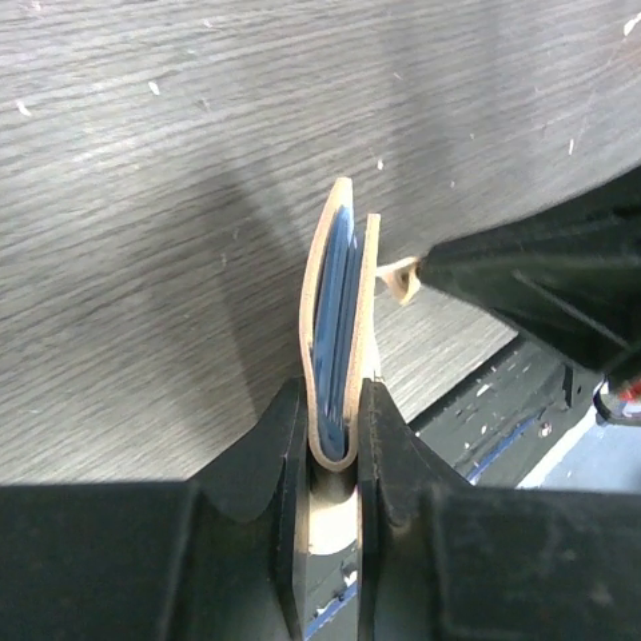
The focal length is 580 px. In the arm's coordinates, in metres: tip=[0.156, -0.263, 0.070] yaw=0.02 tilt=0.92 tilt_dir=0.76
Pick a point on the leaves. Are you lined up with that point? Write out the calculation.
Leaves: at (339, 314)
Going straight down, the gripper lands at: (204, 339)
Offset right in the picture: about -0.002 m
Offset up in the picture: about 0.023 m
Picture right, in the arm's axes = (cos(yaw), sin(yaw)) = (cos(0.02), sin(0.02)) = (1.000, 0.020)
Picture up, in the arm's axes = (-sin(yaw), cos(yaw)) = (-0.020, 1.000)
Move = offset right * picture right + offset up * picture up = -0.002 * (1.000, 0.020) + 0.023 * (-0.020, 1.000) = (-0.002, 0.023) m
Target = tip + move = (0.156, -0.263) + (-0.002, 0.023) = (0.154, -0.240) m
Length of the move = sqrt((-0.002)^2 + 0.023^2) = 0.023 m
Lined up (within 0.02 m)? 0.023 >= 0.02, so no
